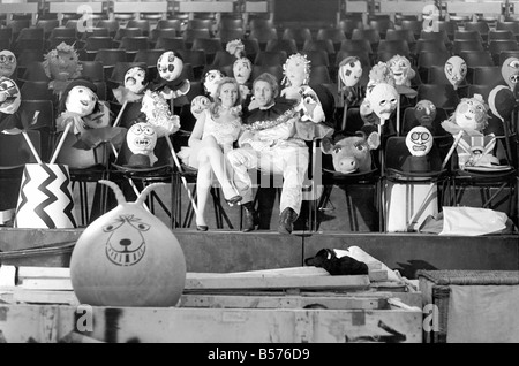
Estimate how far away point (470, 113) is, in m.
7.766
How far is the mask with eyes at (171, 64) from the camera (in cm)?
821.9
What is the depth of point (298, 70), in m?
7.840
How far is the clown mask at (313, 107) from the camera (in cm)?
736.7
